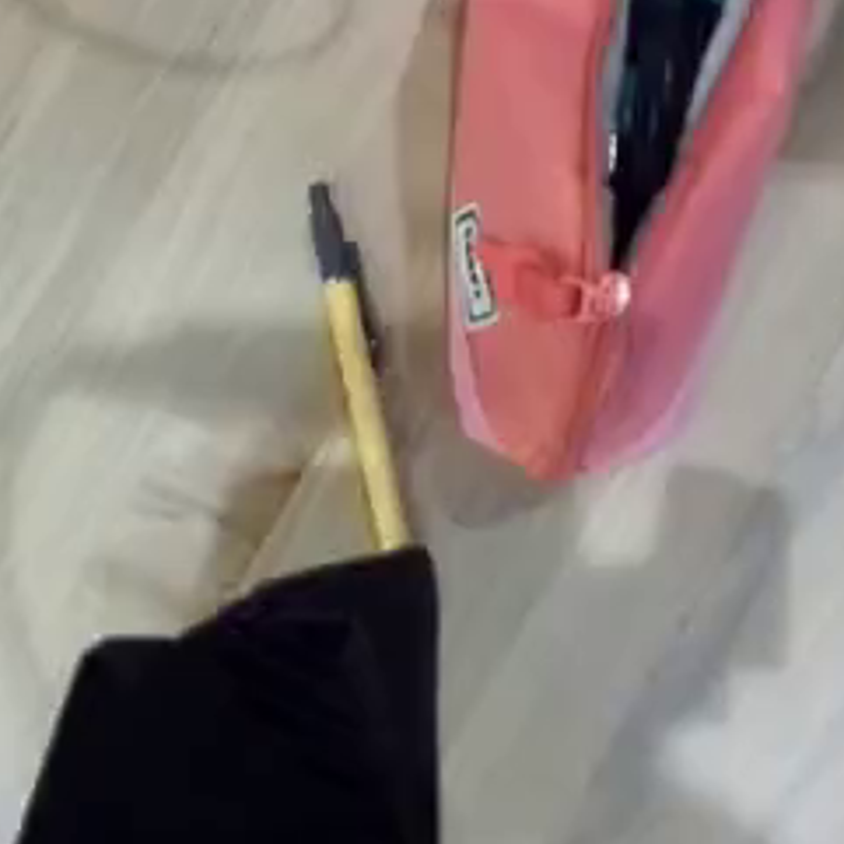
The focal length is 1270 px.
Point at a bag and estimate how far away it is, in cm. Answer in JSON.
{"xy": [646, 61], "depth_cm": 40.9}
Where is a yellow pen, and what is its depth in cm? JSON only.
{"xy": [337, 250], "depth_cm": 42.4}
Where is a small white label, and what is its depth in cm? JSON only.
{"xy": [478, 288], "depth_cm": 39.4}
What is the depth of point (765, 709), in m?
0.44
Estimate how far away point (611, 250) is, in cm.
35.9
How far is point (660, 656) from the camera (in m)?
0.44
